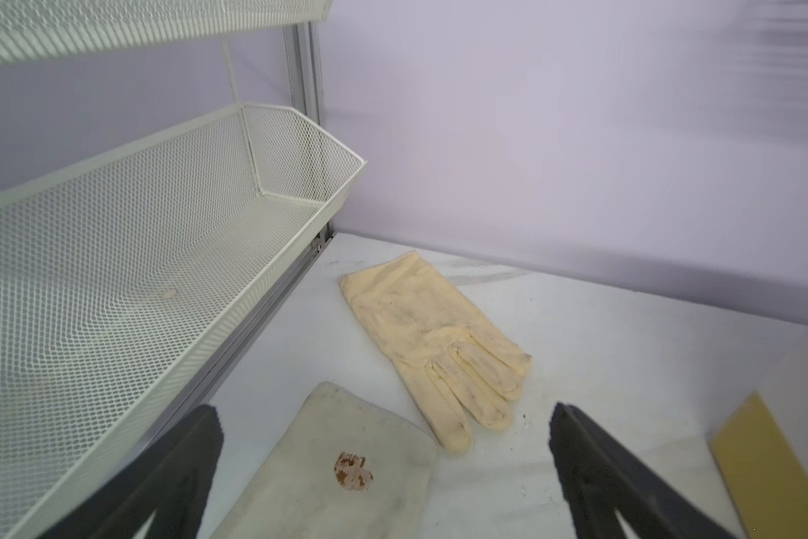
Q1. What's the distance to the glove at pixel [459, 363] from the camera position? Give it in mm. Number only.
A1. 367

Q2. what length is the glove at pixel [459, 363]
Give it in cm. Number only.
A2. 24.6

